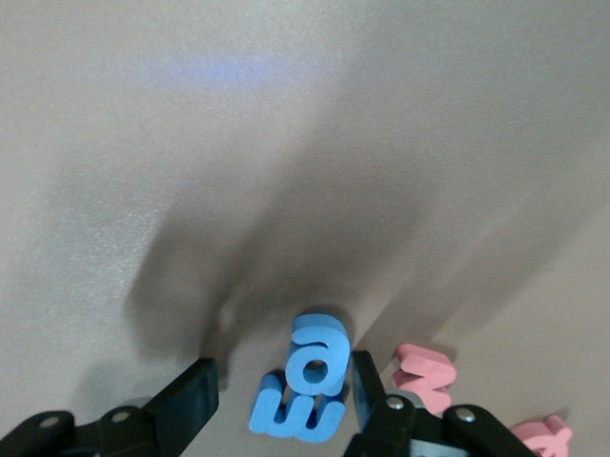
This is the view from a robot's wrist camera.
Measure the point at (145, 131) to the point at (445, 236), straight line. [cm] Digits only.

11

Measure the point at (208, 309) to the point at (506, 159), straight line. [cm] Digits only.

12

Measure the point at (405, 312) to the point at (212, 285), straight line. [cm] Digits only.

8

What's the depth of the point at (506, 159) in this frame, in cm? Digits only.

13

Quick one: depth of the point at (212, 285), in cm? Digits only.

13

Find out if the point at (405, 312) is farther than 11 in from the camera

No

